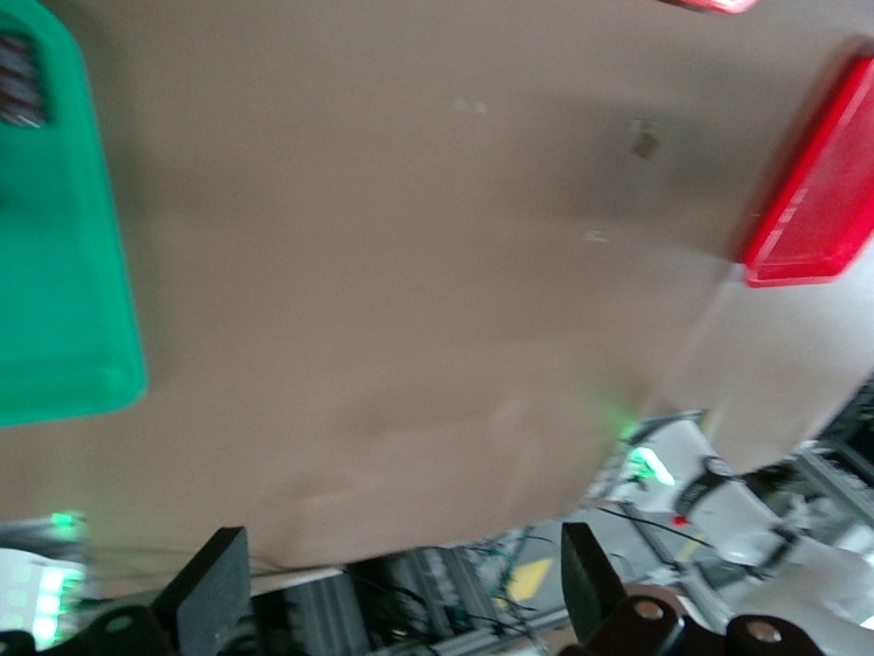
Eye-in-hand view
From the end effector fingertips to the green tray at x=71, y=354 it is 440 mm.
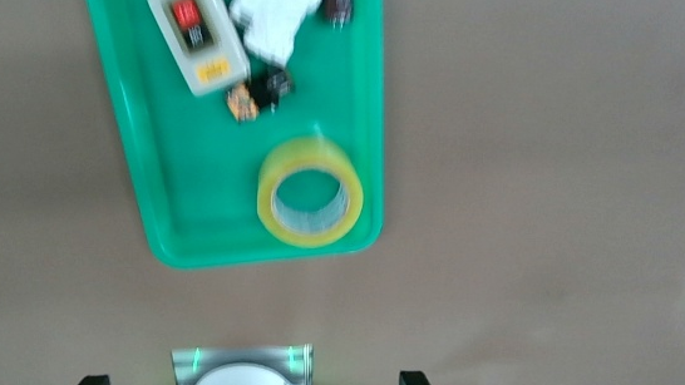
From the end effector fingertips to the green tray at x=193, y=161 it is 392 mm.
